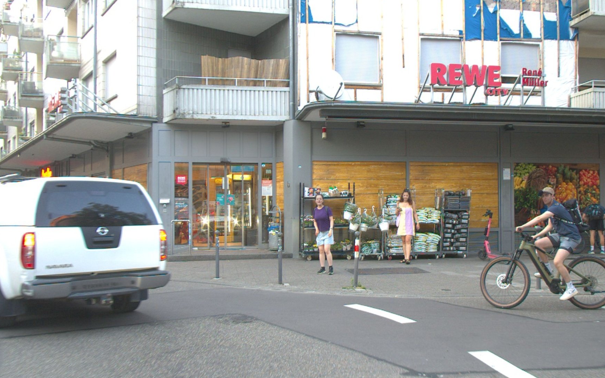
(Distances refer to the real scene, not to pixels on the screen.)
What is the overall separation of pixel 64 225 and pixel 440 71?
9.72 metres

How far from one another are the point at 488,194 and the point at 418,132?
259 cm

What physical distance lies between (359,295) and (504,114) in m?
7.08

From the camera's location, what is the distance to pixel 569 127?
628 inches

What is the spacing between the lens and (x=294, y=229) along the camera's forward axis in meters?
14.6

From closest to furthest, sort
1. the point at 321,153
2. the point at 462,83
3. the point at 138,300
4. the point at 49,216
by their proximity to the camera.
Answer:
the point at 49,216 < the point at 138,300 < the point at 462,83 < the point at 321,153

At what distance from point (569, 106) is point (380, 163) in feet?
19.5

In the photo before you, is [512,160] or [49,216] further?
[512,160]

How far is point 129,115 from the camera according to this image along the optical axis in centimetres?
1489

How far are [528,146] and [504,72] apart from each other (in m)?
2.12

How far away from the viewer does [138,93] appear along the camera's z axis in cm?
1511

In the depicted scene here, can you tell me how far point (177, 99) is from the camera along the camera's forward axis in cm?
1457

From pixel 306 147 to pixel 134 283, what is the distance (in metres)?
8.55

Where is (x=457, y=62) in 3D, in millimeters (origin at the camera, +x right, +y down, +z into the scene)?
(4366, -3396, 15698)

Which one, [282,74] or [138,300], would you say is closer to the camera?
[138,300]

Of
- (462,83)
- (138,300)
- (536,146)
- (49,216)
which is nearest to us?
(49,216)

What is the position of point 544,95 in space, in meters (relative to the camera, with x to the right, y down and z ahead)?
(6.97, -2.57, 15.98)

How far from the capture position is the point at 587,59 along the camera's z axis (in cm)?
1771

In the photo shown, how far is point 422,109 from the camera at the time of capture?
13.4 metres

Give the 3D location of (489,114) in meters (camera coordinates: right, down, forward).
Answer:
(4.62, -1.75, 13.76)

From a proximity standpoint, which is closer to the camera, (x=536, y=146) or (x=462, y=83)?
(x=462, y=83)

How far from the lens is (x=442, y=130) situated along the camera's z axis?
50.5 ft

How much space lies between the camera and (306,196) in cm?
1416
